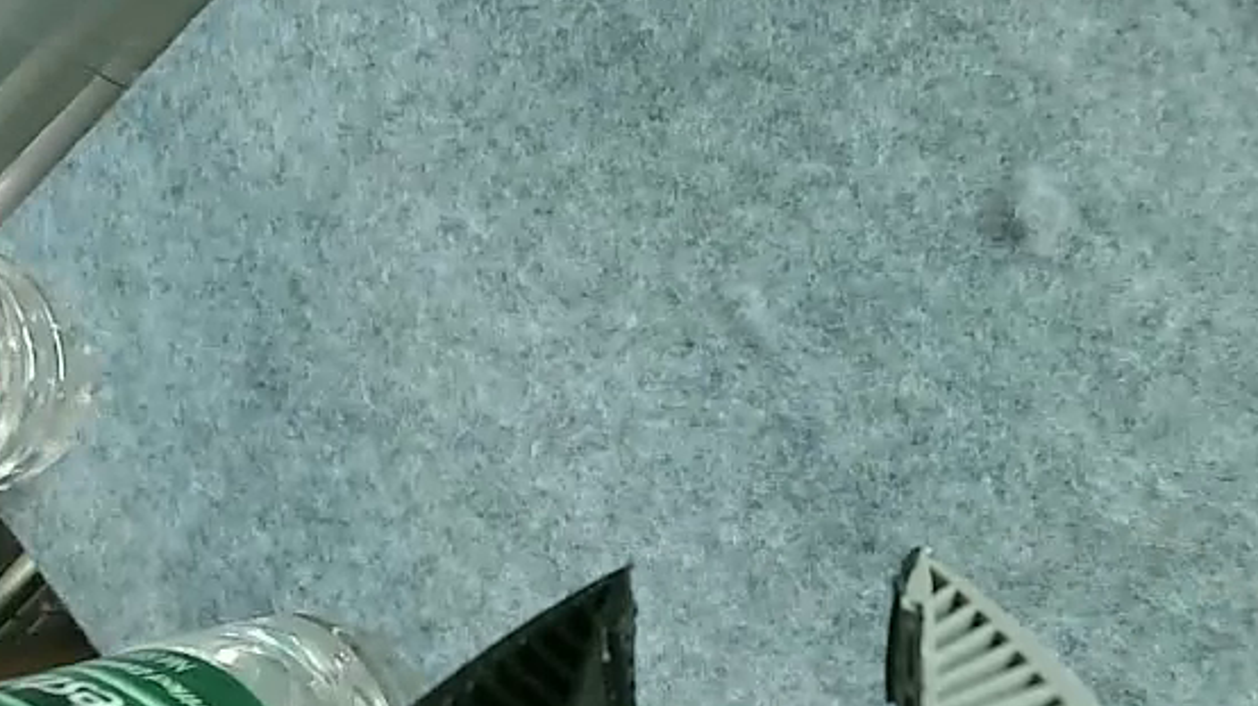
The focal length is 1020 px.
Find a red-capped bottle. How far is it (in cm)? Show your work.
Location: (3, 366)
Opposite edges: (30, 278), (30, 477)
Size in pixels = 477 − 278 = 199 px
Real size ≈ 5.0 cm
Depth = focal length × real size / size in pixels = 1020 × 5.0 / 199 = 25.6 cm
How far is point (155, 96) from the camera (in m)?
0.261
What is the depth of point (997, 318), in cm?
22.2
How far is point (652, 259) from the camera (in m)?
0.237
